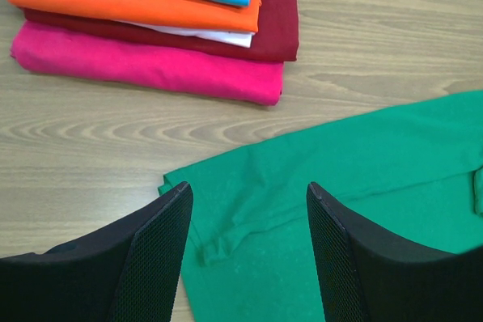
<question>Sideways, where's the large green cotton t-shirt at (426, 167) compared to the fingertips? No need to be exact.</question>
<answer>20 cm right.</answer>
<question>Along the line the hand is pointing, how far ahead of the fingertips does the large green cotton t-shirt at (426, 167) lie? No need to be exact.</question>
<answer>About 14 cm.</answer>
